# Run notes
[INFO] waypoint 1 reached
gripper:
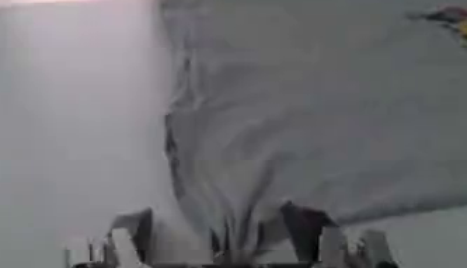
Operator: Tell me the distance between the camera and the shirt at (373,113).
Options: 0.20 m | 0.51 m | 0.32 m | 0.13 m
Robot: 0.32 m
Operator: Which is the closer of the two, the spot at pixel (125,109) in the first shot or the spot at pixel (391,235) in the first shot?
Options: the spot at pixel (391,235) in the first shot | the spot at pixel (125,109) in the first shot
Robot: the spot at pixel (391,235) in the first shot
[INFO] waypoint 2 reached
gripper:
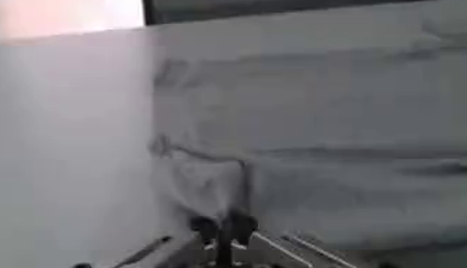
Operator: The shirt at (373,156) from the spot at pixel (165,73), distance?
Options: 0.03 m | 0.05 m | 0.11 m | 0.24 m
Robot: 0.24 m
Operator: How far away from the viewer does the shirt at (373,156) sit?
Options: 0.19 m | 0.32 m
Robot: 0.32 m
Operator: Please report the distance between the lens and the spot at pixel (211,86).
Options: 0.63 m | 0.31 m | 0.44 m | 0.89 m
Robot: 0.44 m
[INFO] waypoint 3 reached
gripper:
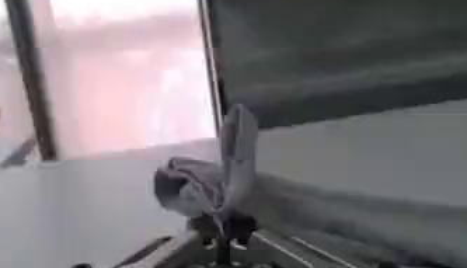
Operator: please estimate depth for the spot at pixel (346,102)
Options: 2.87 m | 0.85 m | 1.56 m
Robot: 1.56 m
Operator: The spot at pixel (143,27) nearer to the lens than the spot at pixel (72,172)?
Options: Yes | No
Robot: No
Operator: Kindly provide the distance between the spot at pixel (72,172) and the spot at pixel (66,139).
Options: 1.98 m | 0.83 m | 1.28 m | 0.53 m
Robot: 1.28 m
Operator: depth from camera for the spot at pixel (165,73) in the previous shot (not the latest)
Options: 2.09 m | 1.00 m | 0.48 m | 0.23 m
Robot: 0.48 m
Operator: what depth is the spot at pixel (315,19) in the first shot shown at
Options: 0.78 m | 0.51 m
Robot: 0.51 m
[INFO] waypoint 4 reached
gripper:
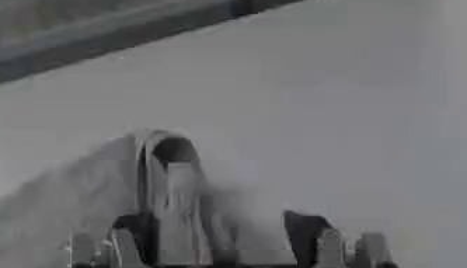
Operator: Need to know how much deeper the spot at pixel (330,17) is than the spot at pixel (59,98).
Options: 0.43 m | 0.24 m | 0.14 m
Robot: 0.14 m
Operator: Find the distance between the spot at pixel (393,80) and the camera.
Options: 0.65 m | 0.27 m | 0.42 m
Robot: 0.42 m
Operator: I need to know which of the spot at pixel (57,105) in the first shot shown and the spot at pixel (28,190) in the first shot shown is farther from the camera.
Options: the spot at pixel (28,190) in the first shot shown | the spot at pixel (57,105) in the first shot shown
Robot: the spot at pixel (57,105) in the first shot shown
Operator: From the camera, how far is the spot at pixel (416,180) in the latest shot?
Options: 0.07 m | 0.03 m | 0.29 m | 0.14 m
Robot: 0.29 m
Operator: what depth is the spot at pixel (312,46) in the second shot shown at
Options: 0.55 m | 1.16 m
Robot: 0.55 m
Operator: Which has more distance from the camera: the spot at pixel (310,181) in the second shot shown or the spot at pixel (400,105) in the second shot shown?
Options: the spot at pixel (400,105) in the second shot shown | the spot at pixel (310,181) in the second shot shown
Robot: the spot at pixel (400,105) in the second shot shown
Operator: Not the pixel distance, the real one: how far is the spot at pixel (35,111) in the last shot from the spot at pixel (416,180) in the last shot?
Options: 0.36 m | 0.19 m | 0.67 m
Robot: 0.36 m
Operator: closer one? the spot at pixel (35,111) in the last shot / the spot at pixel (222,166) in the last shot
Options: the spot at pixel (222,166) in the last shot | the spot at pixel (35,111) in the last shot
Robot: the spot at pixel (222,166) in the last shot
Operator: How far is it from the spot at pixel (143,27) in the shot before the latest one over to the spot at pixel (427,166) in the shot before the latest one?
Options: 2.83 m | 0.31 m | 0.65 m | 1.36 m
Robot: 1.36 m
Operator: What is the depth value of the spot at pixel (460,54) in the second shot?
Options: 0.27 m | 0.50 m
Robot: 0.50 m
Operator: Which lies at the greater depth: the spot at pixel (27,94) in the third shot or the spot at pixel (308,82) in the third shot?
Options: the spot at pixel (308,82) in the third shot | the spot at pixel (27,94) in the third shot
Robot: the spot at pixel (27,94) in the third shot
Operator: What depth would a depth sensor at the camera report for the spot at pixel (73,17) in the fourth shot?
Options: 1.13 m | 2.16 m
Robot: 1.13 m
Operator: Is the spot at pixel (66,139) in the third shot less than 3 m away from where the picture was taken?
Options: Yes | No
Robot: Yes
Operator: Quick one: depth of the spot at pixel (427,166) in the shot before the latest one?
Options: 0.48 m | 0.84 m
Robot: 0.48 m
